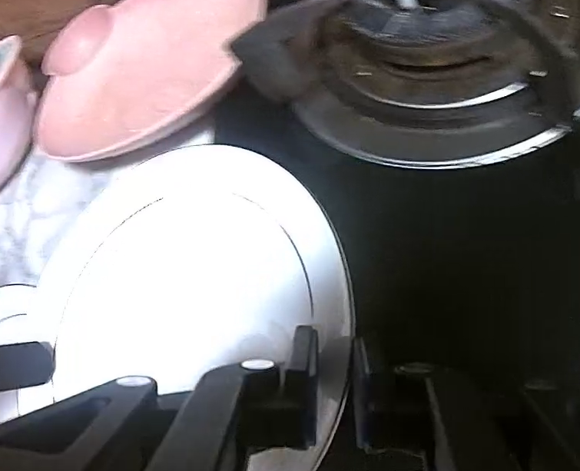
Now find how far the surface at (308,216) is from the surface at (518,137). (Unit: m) 0.128
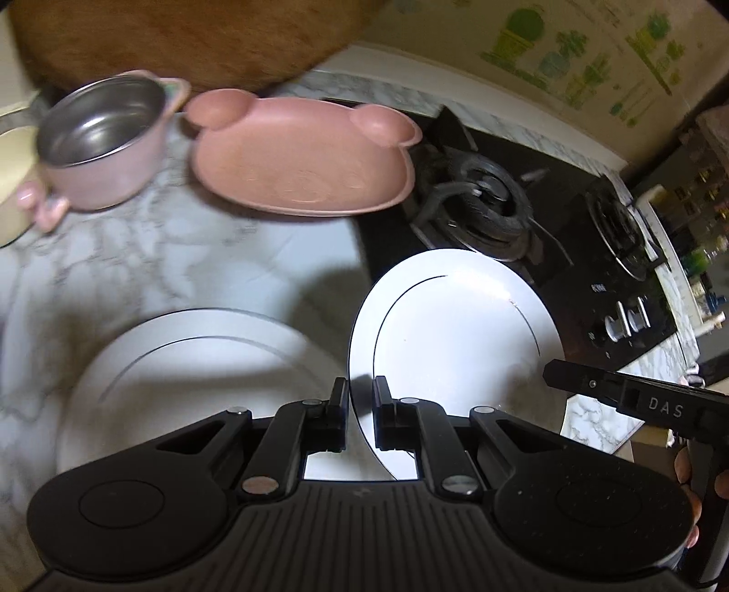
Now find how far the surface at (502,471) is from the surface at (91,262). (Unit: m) 0.291
